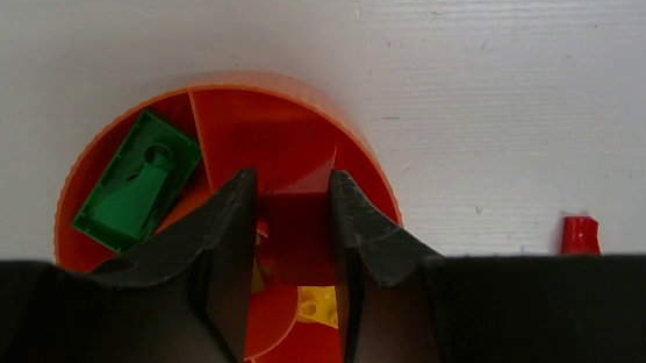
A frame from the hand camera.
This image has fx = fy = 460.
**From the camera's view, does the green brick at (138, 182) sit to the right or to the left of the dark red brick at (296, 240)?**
left

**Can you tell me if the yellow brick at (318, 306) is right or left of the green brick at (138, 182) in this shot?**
right

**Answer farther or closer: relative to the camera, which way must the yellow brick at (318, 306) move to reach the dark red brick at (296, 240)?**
closer

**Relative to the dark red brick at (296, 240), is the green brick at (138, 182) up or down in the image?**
up

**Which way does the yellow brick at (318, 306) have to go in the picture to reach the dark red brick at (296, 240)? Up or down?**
up

